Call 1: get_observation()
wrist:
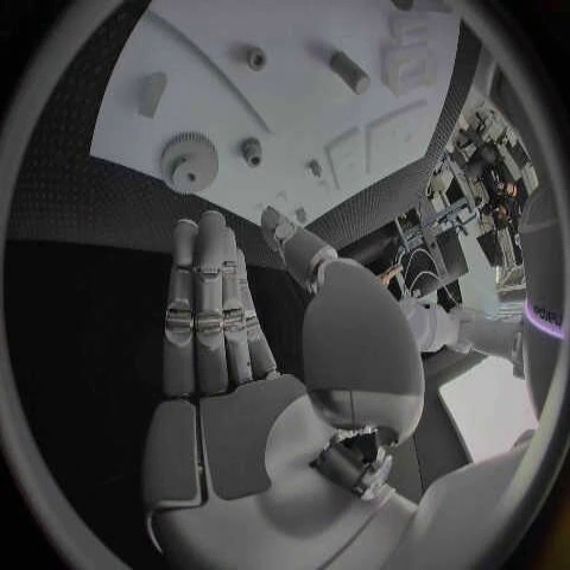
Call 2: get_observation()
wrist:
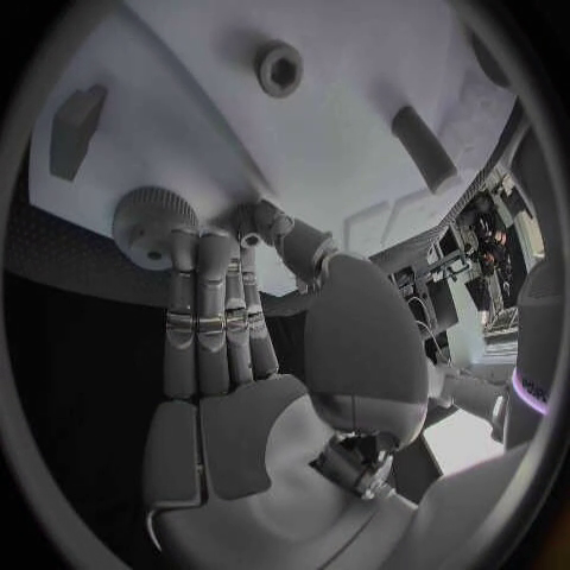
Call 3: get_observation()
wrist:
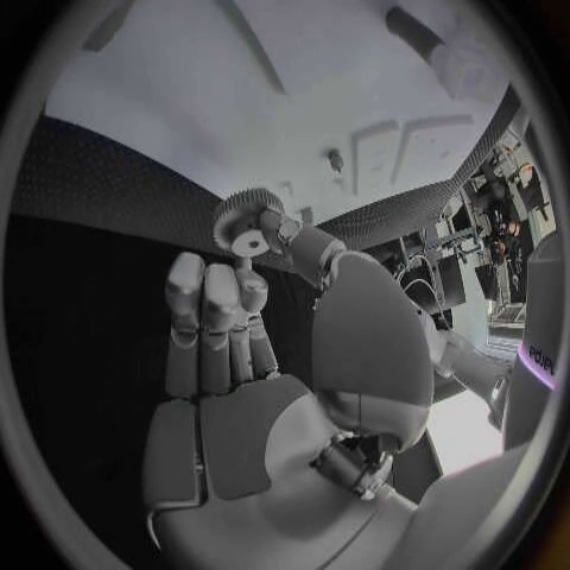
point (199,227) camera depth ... 23.1 centimetres
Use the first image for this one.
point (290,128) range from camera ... 14.3 centimetres
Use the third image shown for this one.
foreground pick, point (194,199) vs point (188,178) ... point (188,178)
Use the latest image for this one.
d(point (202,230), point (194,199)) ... 7.4 centimetres
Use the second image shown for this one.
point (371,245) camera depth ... 22.0 centimetres
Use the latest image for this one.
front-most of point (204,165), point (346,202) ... point (204,165)
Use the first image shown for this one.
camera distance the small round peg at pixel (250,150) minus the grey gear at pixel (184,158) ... 2.4 centimetres
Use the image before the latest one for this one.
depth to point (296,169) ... 8.5 centimetres
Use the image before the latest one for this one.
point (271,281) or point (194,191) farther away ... point (271,281)
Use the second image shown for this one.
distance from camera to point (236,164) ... 7.8 centimetres
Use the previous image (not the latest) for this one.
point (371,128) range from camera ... 6.4 centimetres
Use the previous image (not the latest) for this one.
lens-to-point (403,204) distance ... 13.8 centimetres
